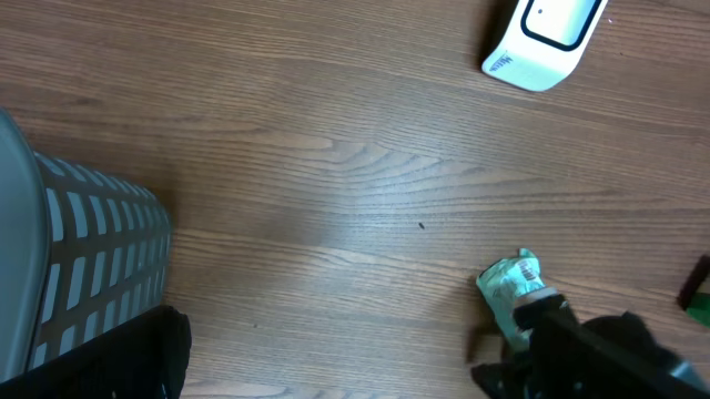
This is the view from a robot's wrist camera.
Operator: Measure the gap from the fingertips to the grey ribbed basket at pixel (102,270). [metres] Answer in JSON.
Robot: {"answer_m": 0.194}
